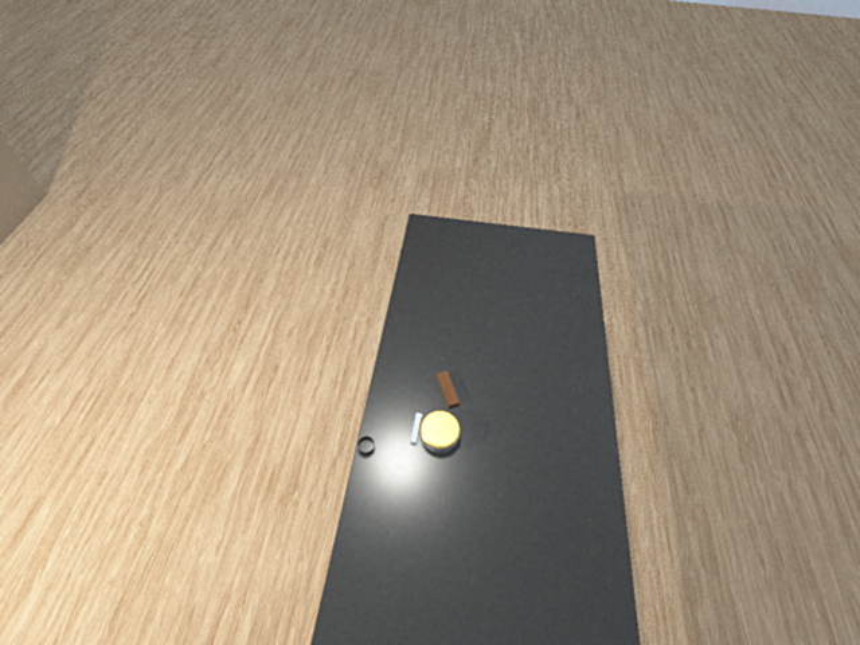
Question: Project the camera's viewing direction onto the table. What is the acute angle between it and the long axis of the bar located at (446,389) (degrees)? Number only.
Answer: 21

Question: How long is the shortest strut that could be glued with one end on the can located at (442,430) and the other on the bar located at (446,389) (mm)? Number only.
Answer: 23

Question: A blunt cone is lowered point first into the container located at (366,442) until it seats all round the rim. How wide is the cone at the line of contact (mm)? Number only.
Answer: 33

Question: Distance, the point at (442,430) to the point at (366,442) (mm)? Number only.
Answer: 166

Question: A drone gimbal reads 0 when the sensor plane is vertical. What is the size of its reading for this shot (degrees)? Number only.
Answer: 54

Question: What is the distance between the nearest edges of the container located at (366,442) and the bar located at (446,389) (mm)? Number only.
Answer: 182

